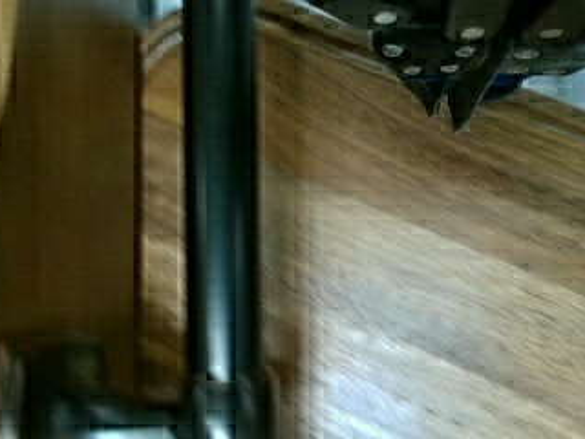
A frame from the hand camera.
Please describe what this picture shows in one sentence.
The picture is a blurry close view of a wood-grained surface, with a dark vertical pole on the left side and the black, pointed tips of a gripper at the upper right.
How far is the point at (244, 41) from me, looking through this camera?
Its depth is about 16.7 cm.
What's the distance from my viewpoint to the point at (536, 300)?
Approximately 20.4 cm.
how far past the point at (269, 377) is the point at (540, 97), depth-wise
Approximately 5.9 cm.
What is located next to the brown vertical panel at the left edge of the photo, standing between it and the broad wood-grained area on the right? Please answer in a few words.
A dark vertical pole
Work out whether the point at (74, 92) or the point at (216, 183) is the more distant one.
The point at (74, 92) sits farther back.
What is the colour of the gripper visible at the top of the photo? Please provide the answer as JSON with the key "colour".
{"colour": "black"}
